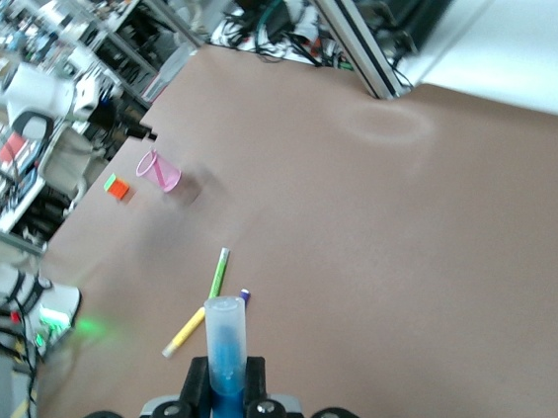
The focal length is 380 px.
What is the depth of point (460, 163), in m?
0.555
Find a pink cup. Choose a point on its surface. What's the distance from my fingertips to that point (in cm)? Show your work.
Where the fingertips would meet: at (228, 378), depth: about 16.4 cm
Pink cup: at (153, 167), depth: about 109.4 cm
Forward = object depth - fingertip depth = 109.4 - 16.4 = 93.0 cm
Right of the fingertips: about -27.5 cm
Down from the fingertips: about -26.4 cm
Total distance = sqrt(forward^2 + right^2 + down^2) = sqrt(93.0^2 + (-27.5)^2 + (-26.4)^2) = 100.5 cm
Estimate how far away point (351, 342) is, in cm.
53.6
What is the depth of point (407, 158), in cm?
62.5
